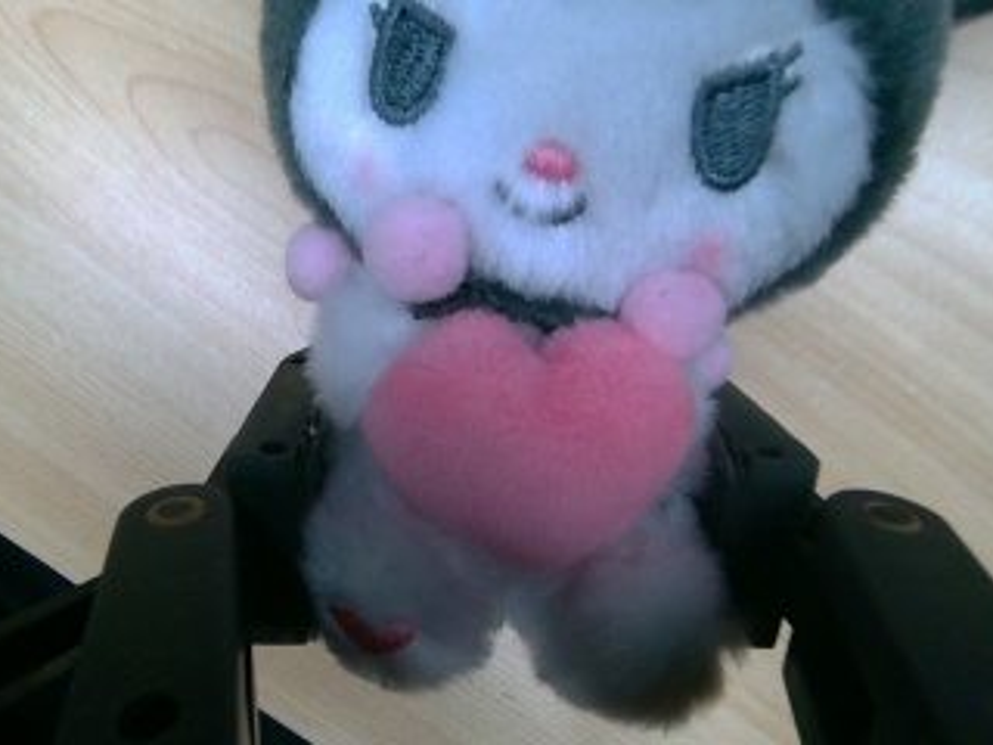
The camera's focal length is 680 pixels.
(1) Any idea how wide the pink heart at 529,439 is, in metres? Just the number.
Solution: 0.031
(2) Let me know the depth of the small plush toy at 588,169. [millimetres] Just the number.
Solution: 67
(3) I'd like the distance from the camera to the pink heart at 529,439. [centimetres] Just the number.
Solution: 6.8
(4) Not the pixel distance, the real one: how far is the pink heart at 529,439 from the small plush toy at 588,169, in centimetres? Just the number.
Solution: 2.7
